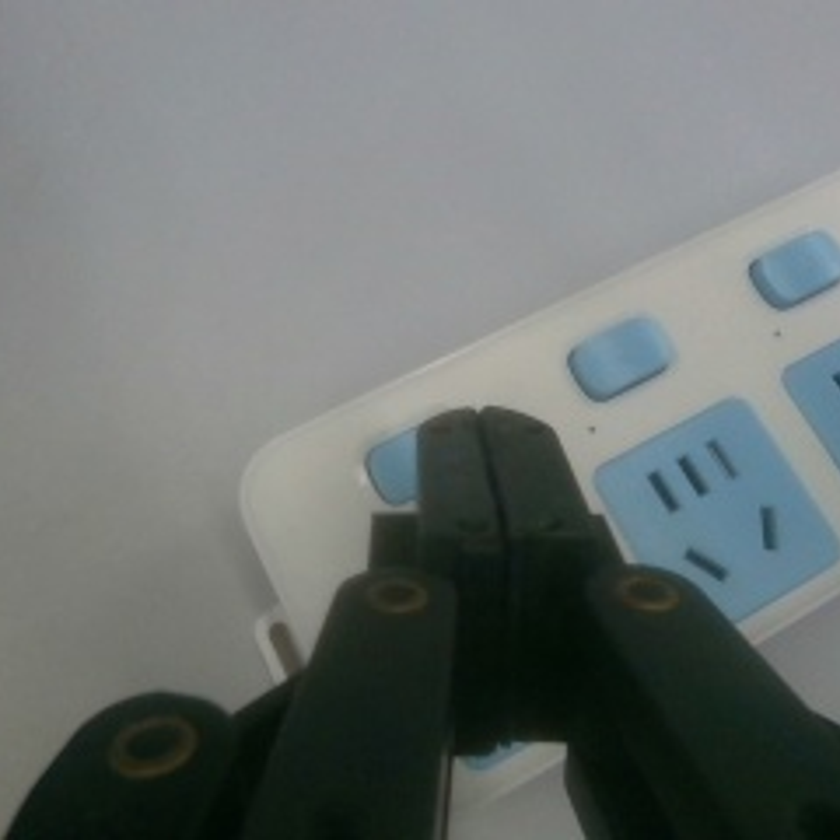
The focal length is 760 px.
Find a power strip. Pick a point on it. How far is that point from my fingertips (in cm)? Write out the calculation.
Where the fingertips would meet: pixel (471, 464), depth ≈ 11.2 cm
Power strip: pixel (827, 376), depth ≈ 14.5 cm
Ahead = object depth - fingertip depth = 14.5 - 11.2 = 3.3 cm
Right of the fingertips ≈ 7.1 cm
Down from the fingertips ≈ -1.5 cm
Straight-line distance = √(ahead² + right² + down²) = √(3.3² + 7.1² + (-1.5)²) = 8.0 cm
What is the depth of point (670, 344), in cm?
14.5
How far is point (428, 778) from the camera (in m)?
0.052
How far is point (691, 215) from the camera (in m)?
0.187
